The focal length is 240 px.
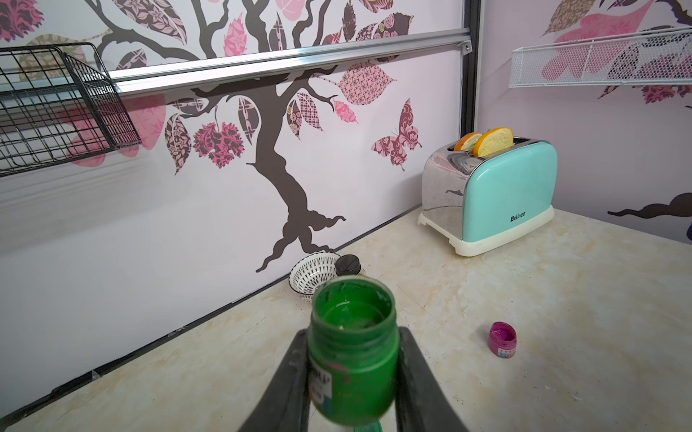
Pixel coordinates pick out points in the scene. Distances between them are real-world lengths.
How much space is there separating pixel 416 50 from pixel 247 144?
49.0 cm

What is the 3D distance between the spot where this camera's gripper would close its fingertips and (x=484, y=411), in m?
0.318

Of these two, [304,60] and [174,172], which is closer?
[174,172]

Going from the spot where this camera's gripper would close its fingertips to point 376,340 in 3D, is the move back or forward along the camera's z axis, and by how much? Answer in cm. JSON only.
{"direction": "back", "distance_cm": 2.5}

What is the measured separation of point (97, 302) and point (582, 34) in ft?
3.596

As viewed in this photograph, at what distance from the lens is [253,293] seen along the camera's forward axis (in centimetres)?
56.8

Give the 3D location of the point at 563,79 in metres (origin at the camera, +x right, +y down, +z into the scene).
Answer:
(0.513, -0.285, 0.577)

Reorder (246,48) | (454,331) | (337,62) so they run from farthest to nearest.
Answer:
(337,62) > (246,48) > (454,331)

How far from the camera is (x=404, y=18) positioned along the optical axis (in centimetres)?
59.7

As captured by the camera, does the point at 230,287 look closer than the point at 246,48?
No

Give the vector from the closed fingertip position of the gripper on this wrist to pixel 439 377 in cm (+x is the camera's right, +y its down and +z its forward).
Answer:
(12.5, 17.1, 23.9)

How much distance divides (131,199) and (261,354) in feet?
1.105

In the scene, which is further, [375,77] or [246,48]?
[375,77]

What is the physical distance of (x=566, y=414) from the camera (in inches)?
11.03

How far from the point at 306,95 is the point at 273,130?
0.337ft

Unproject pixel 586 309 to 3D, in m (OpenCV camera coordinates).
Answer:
(0.376, 0.154, 0.382)

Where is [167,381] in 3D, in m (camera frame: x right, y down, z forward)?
(-0.297, 0.268, 0.395)

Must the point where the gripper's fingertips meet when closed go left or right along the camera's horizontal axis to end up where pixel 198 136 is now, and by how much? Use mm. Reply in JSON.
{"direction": "left", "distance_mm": 278}

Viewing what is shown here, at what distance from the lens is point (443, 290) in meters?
0.461

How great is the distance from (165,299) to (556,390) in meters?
0.655

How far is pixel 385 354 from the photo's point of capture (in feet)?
0.238

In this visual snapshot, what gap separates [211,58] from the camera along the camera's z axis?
40.2 cm

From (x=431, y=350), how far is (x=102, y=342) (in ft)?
1.928

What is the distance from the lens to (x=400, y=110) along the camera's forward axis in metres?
0.672

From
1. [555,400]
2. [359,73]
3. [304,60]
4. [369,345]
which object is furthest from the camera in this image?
[359,73]

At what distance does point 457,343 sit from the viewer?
37.1 centimetres

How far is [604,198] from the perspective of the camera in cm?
58.9
